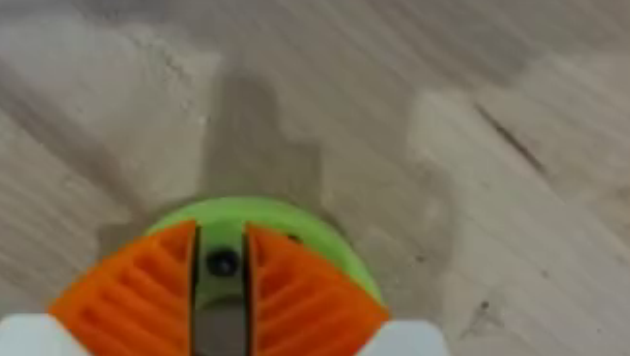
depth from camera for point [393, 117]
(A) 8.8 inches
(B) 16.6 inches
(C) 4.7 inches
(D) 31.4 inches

(A) 8.8 inches

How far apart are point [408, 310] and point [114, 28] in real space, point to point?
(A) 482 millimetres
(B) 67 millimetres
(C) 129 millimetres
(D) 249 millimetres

(C) 129 millimetres

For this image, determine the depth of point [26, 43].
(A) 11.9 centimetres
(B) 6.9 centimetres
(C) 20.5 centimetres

(C) 20.5 centimetres

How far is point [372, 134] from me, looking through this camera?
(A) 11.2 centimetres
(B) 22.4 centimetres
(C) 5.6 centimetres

(B) 22.4 centimetres

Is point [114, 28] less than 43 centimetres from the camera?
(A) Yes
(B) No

(A) Yes

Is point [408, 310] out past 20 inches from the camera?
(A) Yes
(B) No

(B) No

